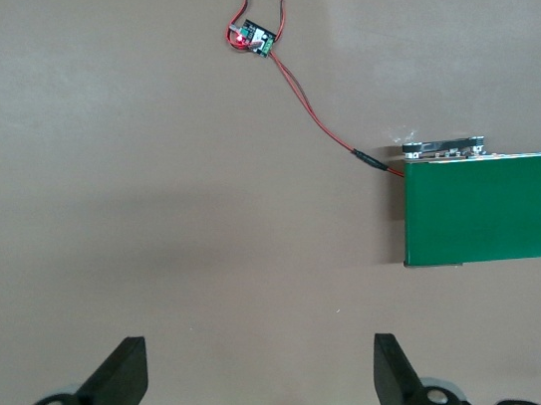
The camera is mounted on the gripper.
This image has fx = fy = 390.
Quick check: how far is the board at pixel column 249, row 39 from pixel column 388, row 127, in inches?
About 9.4 inches, straight-line.
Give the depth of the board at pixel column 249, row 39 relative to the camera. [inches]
I'd estimate 21.5 inches.
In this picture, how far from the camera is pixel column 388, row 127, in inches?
That's 22.5 inches.
